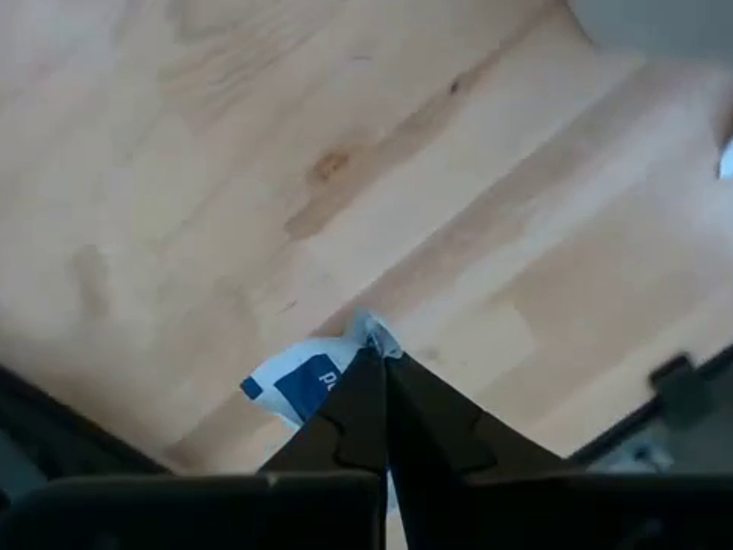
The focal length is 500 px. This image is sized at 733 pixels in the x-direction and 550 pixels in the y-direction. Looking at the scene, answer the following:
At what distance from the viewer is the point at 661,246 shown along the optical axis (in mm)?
255

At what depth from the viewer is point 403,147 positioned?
7.69 inches

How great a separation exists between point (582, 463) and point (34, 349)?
1.015ft

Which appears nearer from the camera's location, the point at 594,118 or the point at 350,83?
the point at 350,83

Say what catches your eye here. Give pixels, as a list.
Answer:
- square white packet (306,384)

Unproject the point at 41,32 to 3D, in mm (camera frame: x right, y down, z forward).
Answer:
(-102, -76, 147)

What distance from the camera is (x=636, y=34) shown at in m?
0.17

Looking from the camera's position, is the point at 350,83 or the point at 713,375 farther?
the point at 713,375

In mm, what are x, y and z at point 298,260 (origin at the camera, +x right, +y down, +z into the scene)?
(-29, -6, 204)

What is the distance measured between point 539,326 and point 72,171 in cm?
22.0

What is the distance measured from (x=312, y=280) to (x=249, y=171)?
0.05 m

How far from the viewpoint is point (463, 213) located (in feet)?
0.71

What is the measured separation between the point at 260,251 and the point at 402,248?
0.199ft

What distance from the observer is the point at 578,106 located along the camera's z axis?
0.21 meters

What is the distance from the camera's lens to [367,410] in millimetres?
76

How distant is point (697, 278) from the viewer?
0.27 meters

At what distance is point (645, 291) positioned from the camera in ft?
0.87

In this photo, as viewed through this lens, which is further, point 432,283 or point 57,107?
point 432,283
